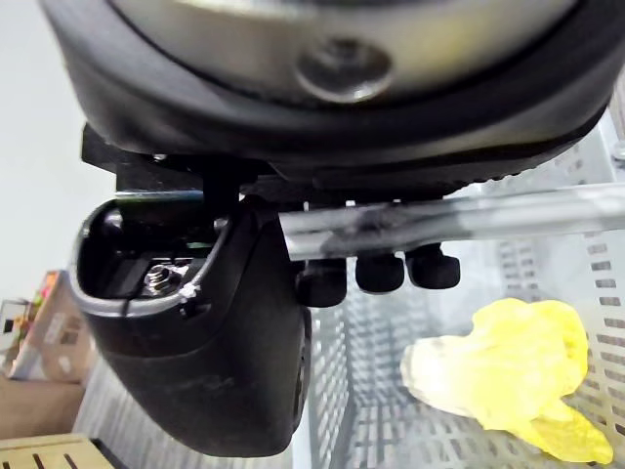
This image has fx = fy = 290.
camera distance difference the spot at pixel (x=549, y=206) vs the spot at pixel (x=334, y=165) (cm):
4
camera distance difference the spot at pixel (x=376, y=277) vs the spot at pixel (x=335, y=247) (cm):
2
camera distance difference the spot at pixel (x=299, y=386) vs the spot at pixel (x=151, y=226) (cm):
3
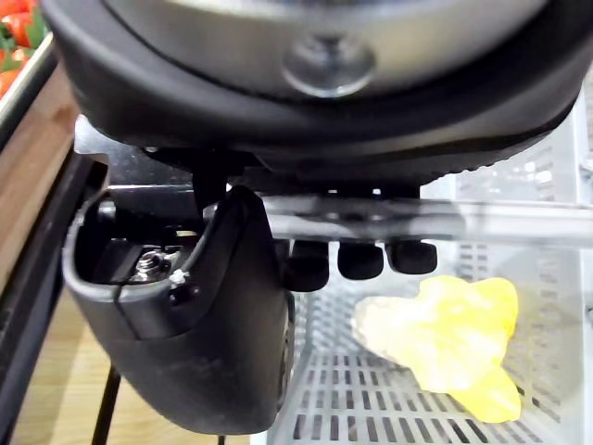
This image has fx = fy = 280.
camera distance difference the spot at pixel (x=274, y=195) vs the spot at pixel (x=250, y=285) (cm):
3
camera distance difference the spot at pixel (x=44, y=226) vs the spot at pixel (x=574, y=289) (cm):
11
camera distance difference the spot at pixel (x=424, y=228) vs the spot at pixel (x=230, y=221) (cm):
3
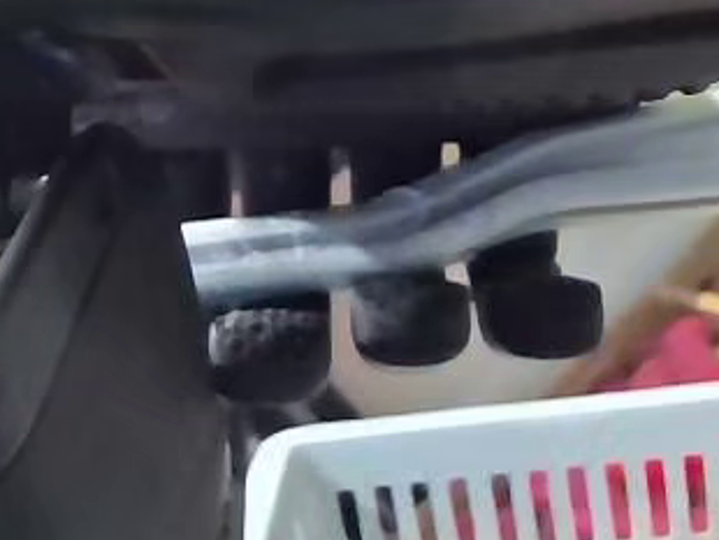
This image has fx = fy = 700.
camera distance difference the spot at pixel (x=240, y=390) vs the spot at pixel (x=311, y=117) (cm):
3
